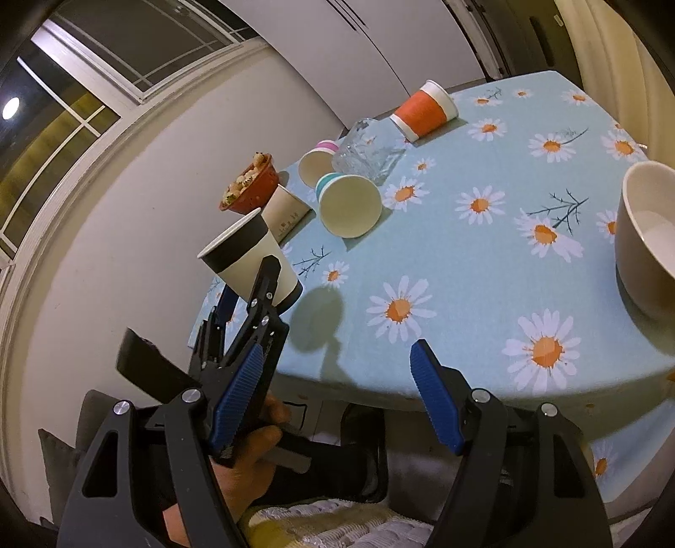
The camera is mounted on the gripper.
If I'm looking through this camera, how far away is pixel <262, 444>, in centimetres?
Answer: About 16.6 cm
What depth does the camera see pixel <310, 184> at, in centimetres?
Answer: About 42.3 cm
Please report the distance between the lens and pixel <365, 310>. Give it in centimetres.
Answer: About 25.0 cm
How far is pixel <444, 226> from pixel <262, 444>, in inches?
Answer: About 10.0 in
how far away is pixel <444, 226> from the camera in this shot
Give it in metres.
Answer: About 0.239 m
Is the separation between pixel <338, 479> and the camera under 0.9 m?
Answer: Yes
